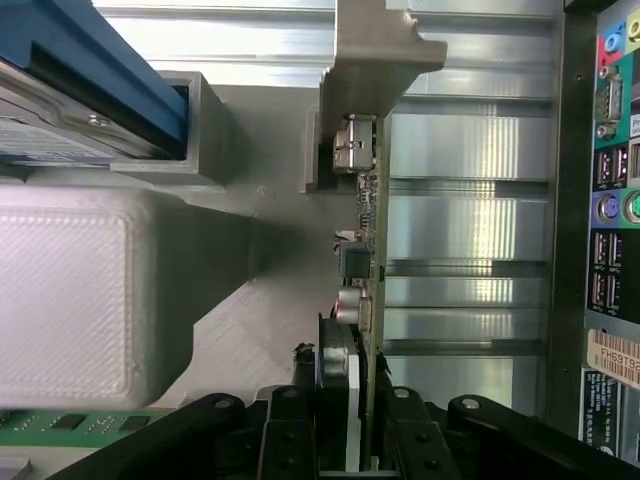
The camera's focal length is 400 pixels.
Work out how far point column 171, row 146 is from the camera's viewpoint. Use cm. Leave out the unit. 13.9
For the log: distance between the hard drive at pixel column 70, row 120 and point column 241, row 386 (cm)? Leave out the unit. 13.8
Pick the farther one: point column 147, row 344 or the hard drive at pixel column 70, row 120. hard drive at pixel column 70, row 120
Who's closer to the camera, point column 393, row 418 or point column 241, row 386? point column 393, row 418
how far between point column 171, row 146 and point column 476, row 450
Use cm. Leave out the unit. 13.2
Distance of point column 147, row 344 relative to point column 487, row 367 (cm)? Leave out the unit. 18.9
